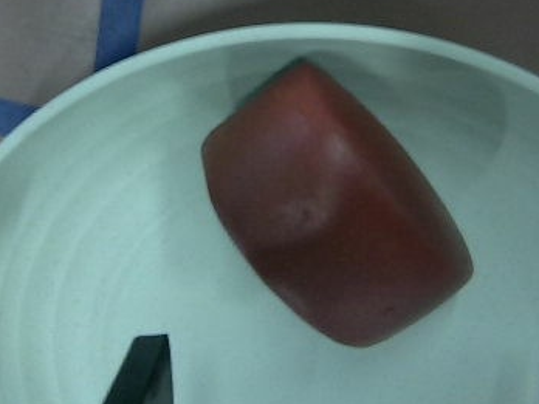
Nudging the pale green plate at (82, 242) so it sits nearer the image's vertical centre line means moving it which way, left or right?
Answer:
Right.
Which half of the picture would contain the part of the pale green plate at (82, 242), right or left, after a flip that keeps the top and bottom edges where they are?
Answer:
Right.
